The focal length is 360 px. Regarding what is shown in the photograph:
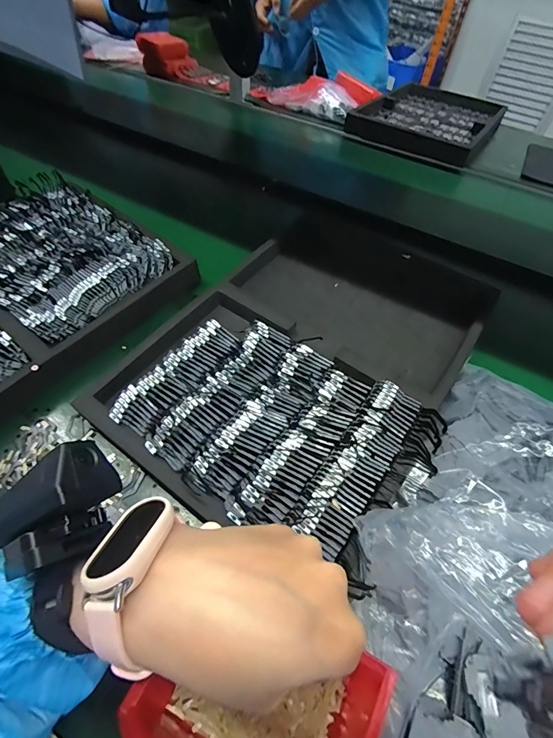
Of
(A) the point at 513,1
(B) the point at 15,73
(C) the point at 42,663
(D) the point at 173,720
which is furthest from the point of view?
(A) the point at 513,1

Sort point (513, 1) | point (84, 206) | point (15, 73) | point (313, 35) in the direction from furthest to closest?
point (513, 1) > point (313, 35) > point (15, 73) > point (84, 206)

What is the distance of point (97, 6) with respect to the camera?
123.3cm

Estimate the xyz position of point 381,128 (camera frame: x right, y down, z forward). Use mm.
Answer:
(242, -553, 825)

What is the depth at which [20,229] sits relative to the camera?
49.1 cm

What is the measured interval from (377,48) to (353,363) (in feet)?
4.896

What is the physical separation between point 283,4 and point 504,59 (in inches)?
62.47

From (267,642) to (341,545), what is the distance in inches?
6.57

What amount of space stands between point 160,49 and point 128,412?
117.3 centimetres

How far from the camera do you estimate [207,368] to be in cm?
38.3

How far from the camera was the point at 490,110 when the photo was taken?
1.017m

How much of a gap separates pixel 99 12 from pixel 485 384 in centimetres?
175.8

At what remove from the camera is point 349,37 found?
4.081 ft

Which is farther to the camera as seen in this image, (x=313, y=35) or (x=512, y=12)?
(x=512, y=12)

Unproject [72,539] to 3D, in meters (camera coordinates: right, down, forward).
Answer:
(-0.092, 0.077, 0.162)

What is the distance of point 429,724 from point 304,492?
17.0 cm

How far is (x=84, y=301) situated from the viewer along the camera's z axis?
1.410 feet

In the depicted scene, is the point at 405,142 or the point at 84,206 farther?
the point at 405,142

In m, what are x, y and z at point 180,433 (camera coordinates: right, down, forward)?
(-0.090, 0.060, 0.335)

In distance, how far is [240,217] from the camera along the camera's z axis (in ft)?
4.300

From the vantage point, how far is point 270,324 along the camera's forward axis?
407 mm

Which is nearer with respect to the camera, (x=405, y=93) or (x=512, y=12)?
(x=405, y=93)

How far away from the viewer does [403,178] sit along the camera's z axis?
36.22 inches
